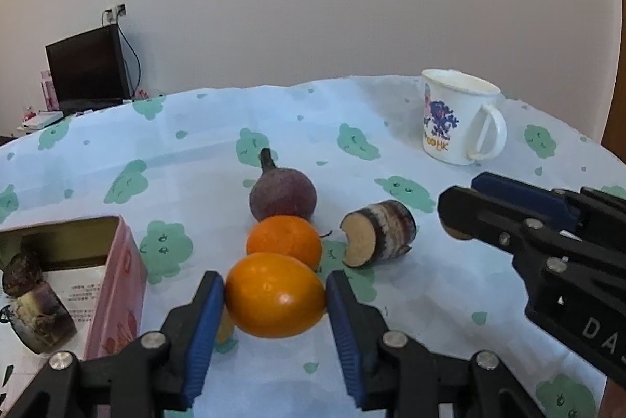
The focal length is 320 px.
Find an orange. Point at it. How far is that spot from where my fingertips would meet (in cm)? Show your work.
Where the fingertips would meet: at (274, 282), depth ~ 13.1 cm
Orange: at (276, 297), depth ~ 10.7 cm
Ahead = object depth - fingertip depth = 10.7 - 13.1 = -2.4 cm
Right of the fingertips ~ 0.1 cm
Down from the fingertips ~ -0.1 cm
Total distance = sqrt(ahead**2 + right**2 + down**2) = sqrt((-2.4)**2 + 0.1**2 + (-0.1)**2) = 2.4 cm
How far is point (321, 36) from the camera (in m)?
1.162
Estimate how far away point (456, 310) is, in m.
0.169
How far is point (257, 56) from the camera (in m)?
1.308
